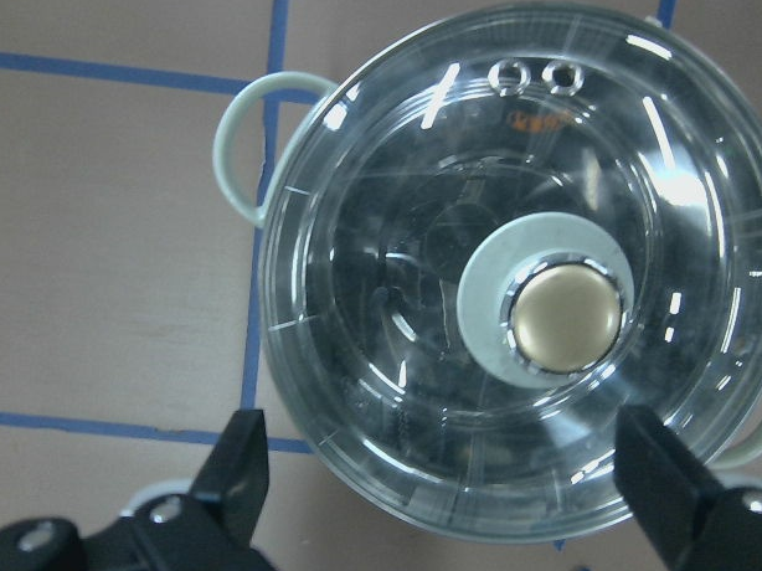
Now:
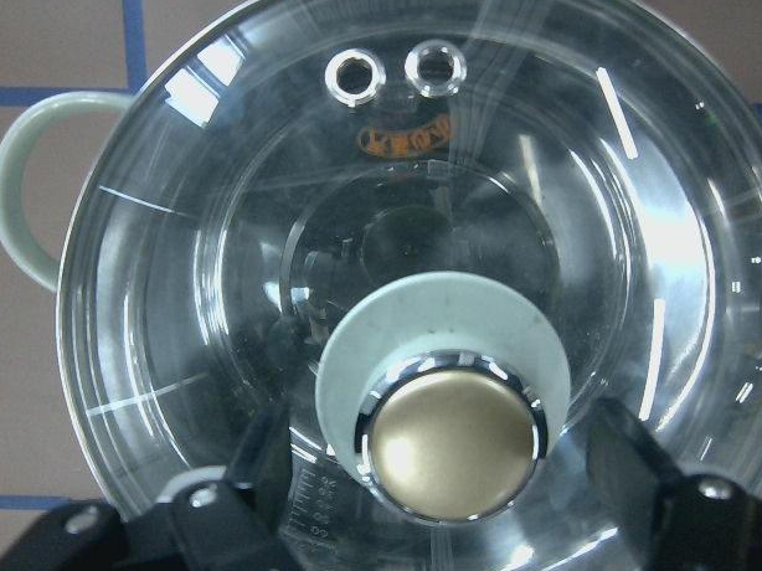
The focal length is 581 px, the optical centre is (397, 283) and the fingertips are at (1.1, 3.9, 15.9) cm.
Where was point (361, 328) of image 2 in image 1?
[498, 247]
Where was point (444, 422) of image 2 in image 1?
[562, 299]
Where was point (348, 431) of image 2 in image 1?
[483, 318]
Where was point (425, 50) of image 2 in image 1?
[558, 63]
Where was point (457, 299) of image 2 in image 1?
[566, 230]
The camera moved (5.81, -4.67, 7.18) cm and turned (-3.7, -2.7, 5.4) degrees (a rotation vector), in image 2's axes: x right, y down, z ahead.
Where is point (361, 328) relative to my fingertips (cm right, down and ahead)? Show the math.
Match in image 1: (498, 247)
Lens distortion: small
Without the rotation = (498, 247) rotated by (3.7, 2.7, -5.4) degrees = (522, 198)
Shift in x = 522 - 361 = 161 px
Pixels from centre = 522 - 397 = 125 px
Depth = (focal length * move right - pixels from centre * move ahead) / shift = (581 * 5.81 - 125 * 7.18) / 161 = (3375.61 - 897.5) / 161 = 2478.11 / 161 = 15.4 cm
Right of the camera = (x - centre x) * depth / focal length = (361 - 397) * 15.4 / 581 = -1.0 cm
Down from the camera = (y - centre y) * depth / focal length = (328 - 283) * 15.4 / 581 = 1.2 cm
From the fingertips = (right, down, depth) - fingertips = (-1.0, 1.2, 15.4) - (1.1, 3.9, 15.9) = (-2.1, -2.7, -0.5) cm
Would closing now pinch that exact spot? no
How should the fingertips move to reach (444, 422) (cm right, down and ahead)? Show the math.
Match in image 1: (562, 299)
Lens distortion: small
Without the rotation = (562, 299) rotated by (3.7, 2.7, -5.4) degrees = (591, 244)
Shift in y = 244 - 422 = -178 px
Pixels from centre = 244 - 283 = -39 px
Depth = (focal length * move down - pixels from centre * move ahead) / shift = (581 * (-4.67) - (-39) * 7.18) / (-178) = (-2713.27 - (-280.02)) / (-178) = -2433.25 / (-178) = 13.7 cm
Right of the camera = (x - centre x) * depth / focal length = (444 - 397) * 13.7 / 581 = 1.1 cm
Down from the camera = (y - centre y) * depth / focal length = (422 - 283) * 13.7 / 581 = 3.3 cm
From the fingertips = (right, down, depth) - fingertips = (1.1, 3.3, 13.7) - (1.1, 3.9, 15.9) = (0.0, -0.6, -2.2) cm
Would closing now pinch that exact spot? maybe
